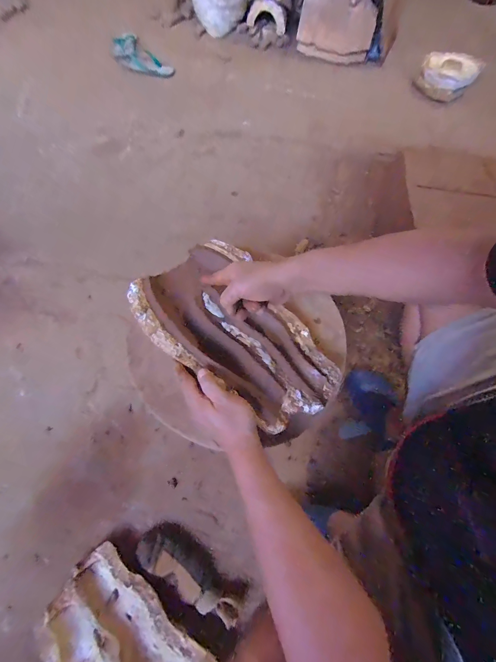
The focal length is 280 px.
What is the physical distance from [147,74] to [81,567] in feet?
6.36

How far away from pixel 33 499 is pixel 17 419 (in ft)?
0.62

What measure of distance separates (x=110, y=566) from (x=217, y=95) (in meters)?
1.96

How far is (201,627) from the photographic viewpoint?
1.658 ft

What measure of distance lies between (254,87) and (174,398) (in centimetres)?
168.9

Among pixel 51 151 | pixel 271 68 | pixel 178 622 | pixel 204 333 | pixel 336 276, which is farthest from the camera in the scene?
pixel 271 68

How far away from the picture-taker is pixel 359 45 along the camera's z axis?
58.22 inches

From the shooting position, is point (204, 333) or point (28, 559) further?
point (28, 559)

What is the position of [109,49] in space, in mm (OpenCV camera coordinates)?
(-672, -1364, 1346)

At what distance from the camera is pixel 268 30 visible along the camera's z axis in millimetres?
1555

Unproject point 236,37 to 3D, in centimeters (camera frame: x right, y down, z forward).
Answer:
(-6.4, -162.9, 154.4)

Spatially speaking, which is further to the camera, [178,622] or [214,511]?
[214,511]

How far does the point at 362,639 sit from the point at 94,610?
534 millimetres

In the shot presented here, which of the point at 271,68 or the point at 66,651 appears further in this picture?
the point at 271,68

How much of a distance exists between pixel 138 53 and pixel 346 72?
115.9cm

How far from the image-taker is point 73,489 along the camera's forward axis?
0.63m

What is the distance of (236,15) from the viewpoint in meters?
1.50

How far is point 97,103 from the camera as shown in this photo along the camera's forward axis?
0.90 m

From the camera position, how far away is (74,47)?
130.0cm

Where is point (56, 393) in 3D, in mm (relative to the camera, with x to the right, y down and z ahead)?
(-481, 156, 700)

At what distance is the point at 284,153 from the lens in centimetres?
119.1

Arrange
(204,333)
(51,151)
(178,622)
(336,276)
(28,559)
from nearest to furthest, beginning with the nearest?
(336,276), (204,333), (178,622), (28,559), (51,151)

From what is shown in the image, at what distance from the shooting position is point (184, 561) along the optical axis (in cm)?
56.4
